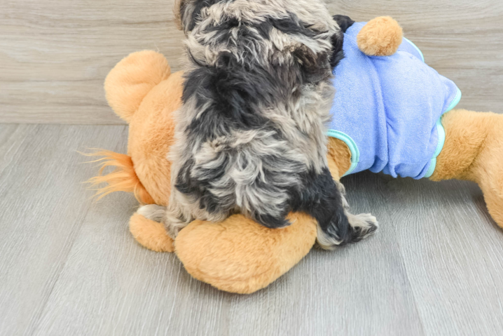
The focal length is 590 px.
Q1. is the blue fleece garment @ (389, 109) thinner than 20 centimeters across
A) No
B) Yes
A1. B) Yes

